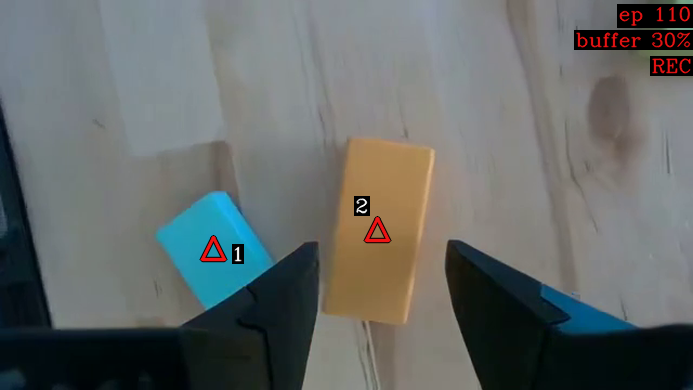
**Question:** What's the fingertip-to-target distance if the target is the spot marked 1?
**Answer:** 2.7 inches

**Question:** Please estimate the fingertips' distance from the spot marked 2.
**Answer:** 0.4 inches

